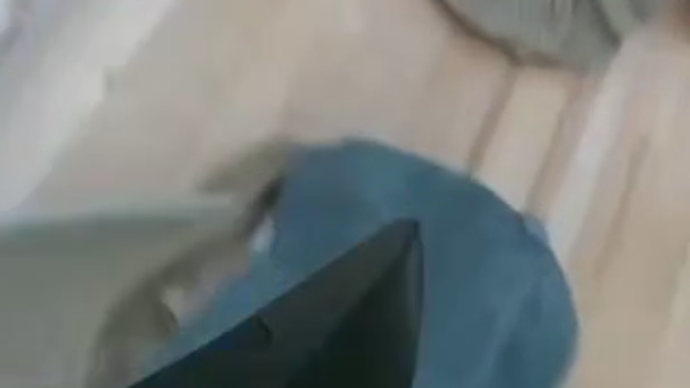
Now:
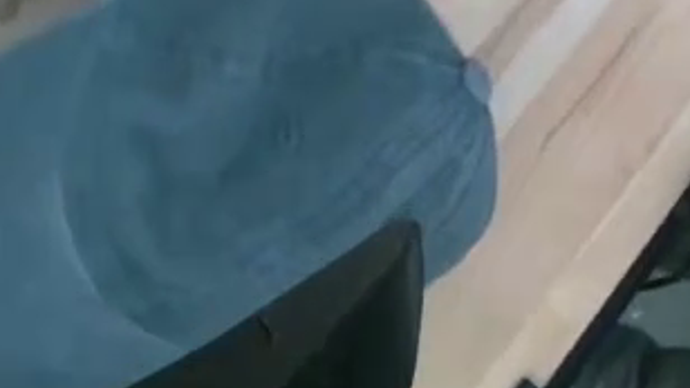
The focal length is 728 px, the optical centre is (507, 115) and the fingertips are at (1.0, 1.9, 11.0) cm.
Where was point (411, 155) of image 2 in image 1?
[505, 295]
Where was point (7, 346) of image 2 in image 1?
out of view
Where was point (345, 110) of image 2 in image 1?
[449, 274]
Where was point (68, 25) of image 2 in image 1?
[238, 277]
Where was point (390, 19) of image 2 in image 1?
[461, 199]
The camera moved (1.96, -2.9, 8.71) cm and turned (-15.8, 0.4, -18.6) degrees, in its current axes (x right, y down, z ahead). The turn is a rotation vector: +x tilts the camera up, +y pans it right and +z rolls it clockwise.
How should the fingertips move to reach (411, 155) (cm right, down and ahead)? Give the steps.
Same point in image 1: (505, 295)
Lens distortion: small
With the camera's turn undone = (505, 295) rotated by (15.8, -0.4, 18.6) degrees = (476, 84)
Disparity in y = 84 − 155 = -71 px
Pixels from centre = 84 − 115 = -31 px
Depth = (focal length × move down − pixels from centre × move ahead) / disparity = (728 × (-2.9) − (-31) × 8.71) / (-71) = (-2111.2 − (-270.01)) / (-71) = -1841.19 / (-71) = 25.9 cm
Right of the camera = (x − centre x) × depth / focal length = (411 − 507) × 25.9 / 728 = -3.4 cm
Down from the camera = (y − centre y) × depth / focal length = (155 − 115) × 25.9 / 728 = 1.4 cm
From the fingertips = (right, down, depth) − fingertips = (-3.4, 1.4, 25.9) − (1.0, 1.9, 11.0) = (-4.4, -0.5, 14.9) cm
Between the fingers? no
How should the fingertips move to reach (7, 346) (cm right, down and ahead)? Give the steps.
Same point in image 1: out of view, so can't triangulate
Depth by eye ≈ 23.0 cm
Right of the camera ≈ -16.0 cm
Down from the camera ≈ 7.4 cm
From the fingertips = (right, down, depth) − fingertips = (-16.0, 7.4, 23.0) − (1.0, 1.9, 11.0) = (-17.0, 5.5, 12.0) cm
Between the fingers? no
